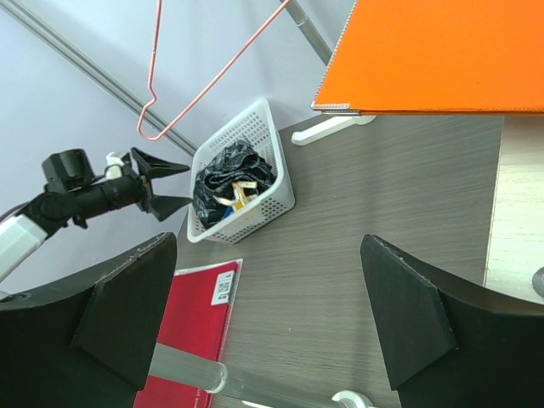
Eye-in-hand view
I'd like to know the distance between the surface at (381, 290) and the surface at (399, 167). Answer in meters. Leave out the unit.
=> 0.519
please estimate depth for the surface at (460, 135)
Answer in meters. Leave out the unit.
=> 0.553
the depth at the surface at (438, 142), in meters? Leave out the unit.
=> 0.574
